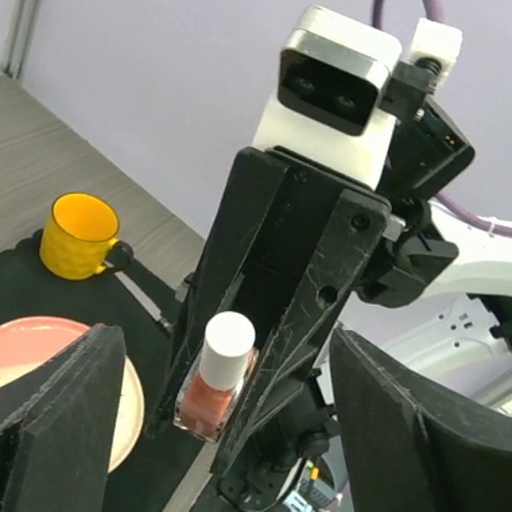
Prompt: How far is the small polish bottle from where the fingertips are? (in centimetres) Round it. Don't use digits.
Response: Two centimetres.

